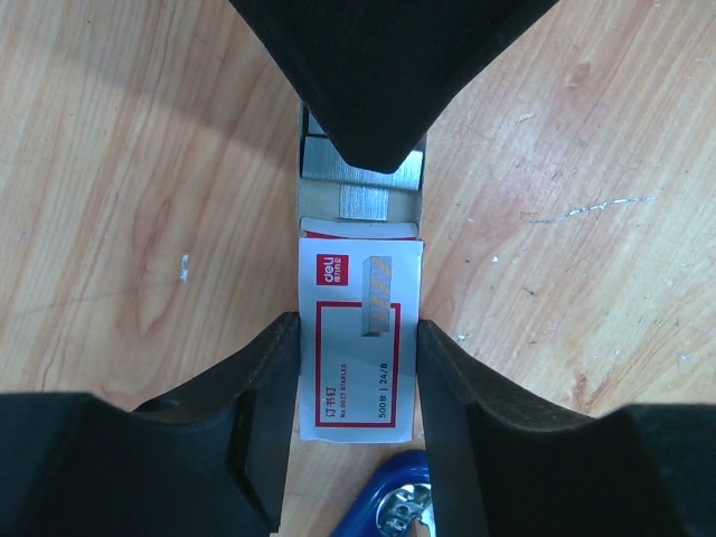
Please compare point (x=666, y=207) and point (x=258, y=486) and say which is nearer to the camera.
Point (x=258, y=486) sits closer.

camera to point (x=554, y=219) distance pls
No need to be exact.
Its depth is about 147mm.

Please tell me the depth of point (x=611, y=159) as seen from the camera. No need to be exact.
Close to 144mm.

What distance is point (x=425, y=191) from the camera at? No need to be exact.
145mm, roughly.

How far into the scene is point (x=385, y=324), counting from the camera? No need to be exact.
I'd say 140mm.

camera to point (x=156, y=358) distance pls
No need to be exact.
154mm, roughly.

